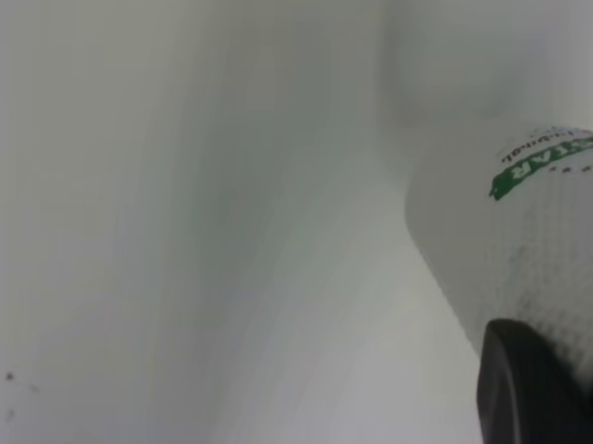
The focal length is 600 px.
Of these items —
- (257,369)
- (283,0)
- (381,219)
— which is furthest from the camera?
(257,369)

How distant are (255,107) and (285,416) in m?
0.166

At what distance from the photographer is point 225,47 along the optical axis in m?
0.284

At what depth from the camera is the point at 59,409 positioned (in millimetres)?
337

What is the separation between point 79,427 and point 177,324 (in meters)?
0.086

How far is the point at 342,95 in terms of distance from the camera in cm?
28.4

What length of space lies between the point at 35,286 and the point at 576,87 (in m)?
0.283

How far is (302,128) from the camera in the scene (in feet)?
0.950

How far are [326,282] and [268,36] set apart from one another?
0.123 m

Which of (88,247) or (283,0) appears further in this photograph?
(88,247)

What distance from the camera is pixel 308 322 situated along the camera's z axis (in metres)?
0.313

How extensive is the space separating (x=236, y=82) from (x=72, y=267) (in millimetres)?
129

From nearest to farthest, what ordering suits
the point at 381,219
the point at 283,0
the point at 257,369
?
the point at 283,0 → the point at 381,219 → the point at 257,369

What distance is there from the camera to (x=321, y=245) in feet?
0.992

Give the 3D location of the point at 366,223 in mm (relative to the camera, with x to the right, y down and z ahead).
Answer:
(35, 1, 298)

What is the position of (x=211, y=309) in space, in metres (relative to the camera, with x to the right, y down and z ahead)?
(-0.044, 0.046, 0.316)

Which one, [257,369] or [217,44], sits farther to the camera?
[257,369]

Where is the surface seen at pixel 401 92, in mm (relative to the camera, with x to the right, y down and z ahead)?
(49, -60, 282)

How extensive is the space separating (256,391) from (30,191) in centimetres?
15.6

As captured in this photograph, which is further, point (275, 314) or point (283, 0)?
point (275, 314)

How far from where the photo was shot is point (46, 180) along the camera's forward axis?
12.06 inches

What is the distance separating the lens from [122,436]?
0.338 meters

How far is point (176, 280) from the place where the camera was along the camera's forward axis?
1.028 feet
